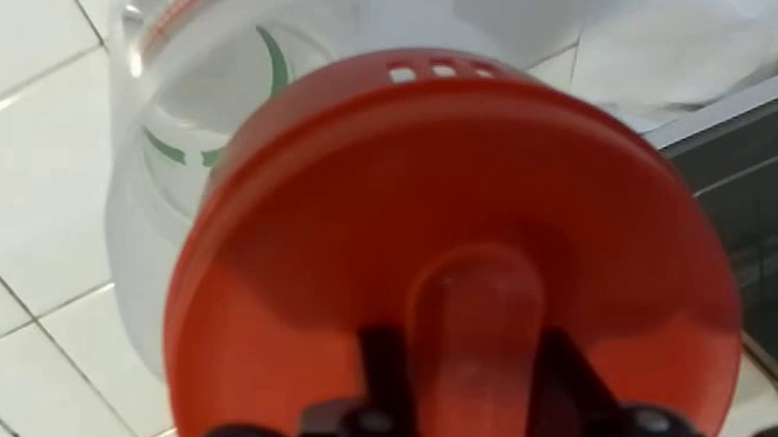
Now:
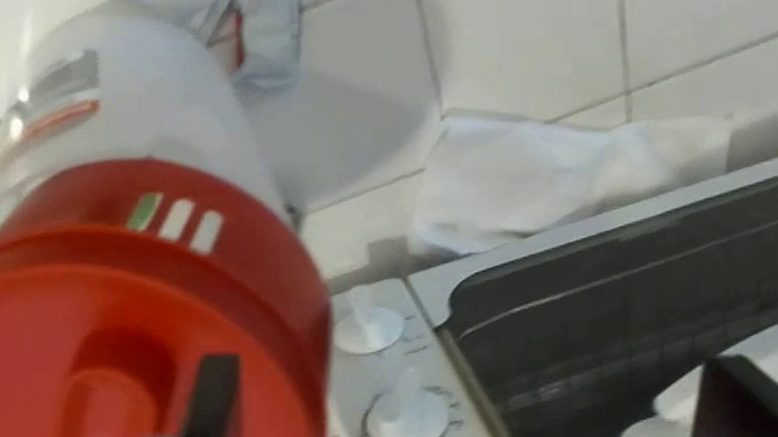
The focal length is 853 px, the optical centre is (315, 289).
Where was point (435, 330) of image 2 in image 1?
hidden
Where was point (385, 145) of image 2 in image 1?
[531, 19]
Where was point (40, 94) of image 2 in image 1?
out of view
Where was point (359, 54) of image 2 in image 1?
out of view
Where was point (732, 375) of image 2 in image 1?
on the gripper
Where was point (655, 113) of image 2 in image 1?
out of view
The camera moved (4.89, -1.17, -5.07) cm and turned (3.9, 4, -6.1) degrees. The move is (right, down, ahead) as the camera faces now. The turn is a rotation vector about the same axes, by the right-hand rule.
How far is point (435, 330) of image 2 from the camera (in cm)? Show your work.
In image 1: hidden, so can't triangulate
Estimated depth ≈ 46.8 cm
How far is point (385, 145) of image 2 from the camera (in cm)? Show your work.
In image 1: (531, 19)
Lens distortion: small
Without the rotation = (531, 19) rotated by (-3.9, -4, 6.1) degrees = (489, 106)
Disparity in x = 489 - 385 = 104 px
Pixels from centre = 489 - 315 = 174 px
Depth = (focal length × move right - pixels from centre × move ahead) / disparity = (853 × 4.89 - 174 × (-5.07)) / 104 = (4171.17 - (-882.18)) / 104 = 5053.35 / 104 = 48.6 cm
